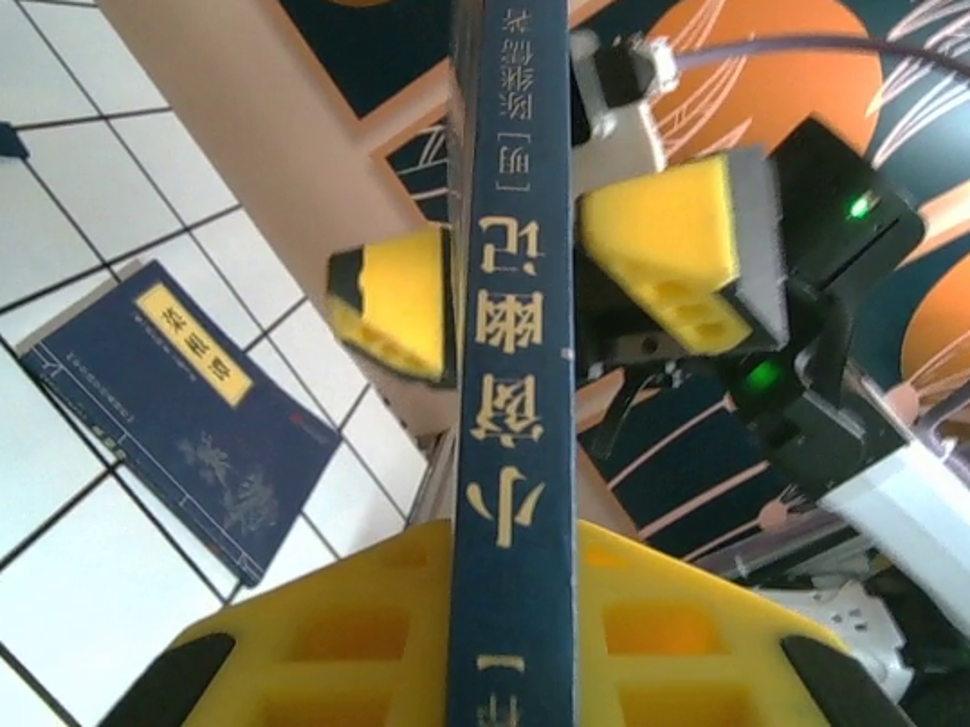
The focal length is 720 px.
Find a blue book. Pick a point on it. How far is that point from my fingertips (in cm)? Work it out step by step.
Where the fingertips would meet: pixel (499, 558), depth ≈ 9.4 cm
Blue book: pixel (233, 455), depth ≈ 45.0 cm
Forward = object depth − fingertip depth = 45.0 − 9.4 = 35.6 cm
Right of the fingertips ≈ -16.3 cm
Down from the fingertips ≈ 6.5 cm
Total distance = √(forward² + right² + down²) = √(35.6² + (-16.3)² + 6.5²) = 39.7 cm
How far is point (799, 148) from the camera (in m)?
0.29
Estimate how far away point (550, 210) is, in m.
0.07
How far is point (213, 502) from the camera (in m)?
0.42
